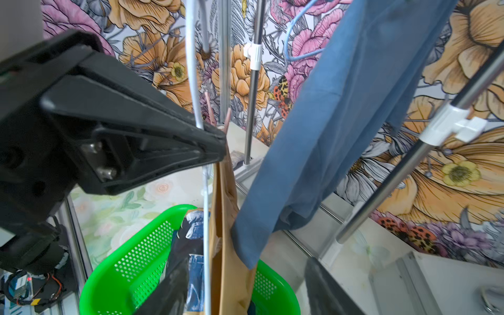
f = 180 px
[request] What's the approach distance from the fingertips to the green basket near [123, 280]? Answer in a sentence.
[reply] Moving straight along its axis, the tool tip reaches the level of the green basket near [123, 280] after 17.7 centimeters.
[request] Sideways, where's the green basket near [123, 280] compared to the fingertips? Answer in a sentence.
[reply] The left/right displacement of the green basket near [123, 280] relative to the tool tip is 27.6 centimeters to the left.
